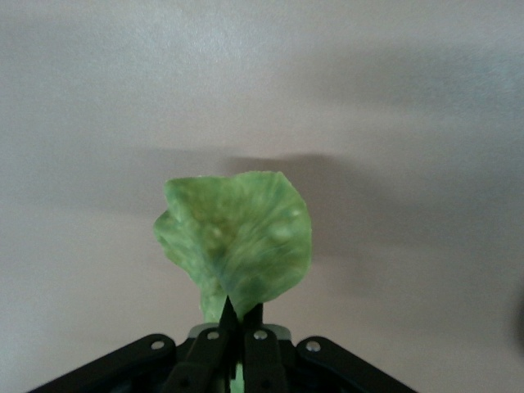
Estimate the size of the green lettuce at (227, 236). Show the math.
Physical span: about 7.1 cm
Edge pixels: (179, 266), (298, 193)
Span in the image = sqrt((298 - 179)^2 + (266 - 193)^2) = 140 px
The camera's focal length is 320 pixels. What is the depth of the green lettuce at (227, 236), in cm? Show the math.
Depth = focal length * physical span / span in the image = 320 * 7.1 / 140 = 16.2 cm
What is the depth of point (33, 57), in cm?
23.9
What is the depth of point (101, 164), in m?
0.266
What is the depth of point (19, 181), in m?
0.284
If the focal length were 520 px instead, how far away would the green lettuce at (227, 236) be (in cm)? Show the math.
Depth = focal length * physical span / span in the image = 520 * 7.1 / 140 = 26.4 cm
